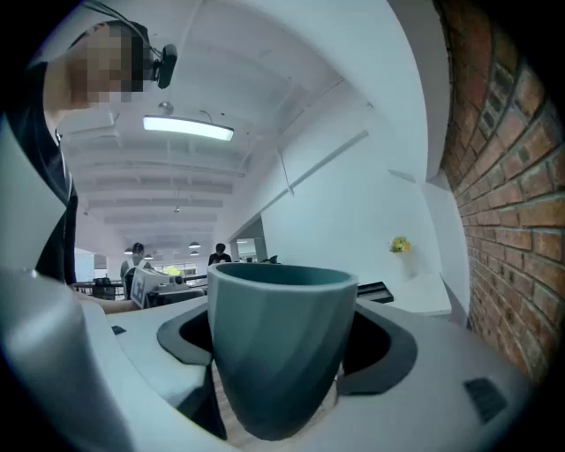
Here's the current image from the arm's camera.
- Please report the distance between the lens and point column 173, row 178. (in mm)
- Its depth is about 2919 millimetres.
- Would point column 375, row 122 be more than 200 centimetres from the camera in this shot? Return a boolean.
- false
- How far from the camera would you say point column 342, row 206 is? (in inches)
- Approximately 52.8 inches.
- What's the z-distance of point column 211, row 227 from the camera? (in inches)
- It's 213.9 inches away.
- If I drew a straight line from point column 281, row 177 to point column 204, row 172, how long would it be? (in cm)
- About 230.7 centimetres, straight-line.
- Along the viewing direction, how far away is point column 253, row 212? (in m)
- Estimated at 2.876 metres.
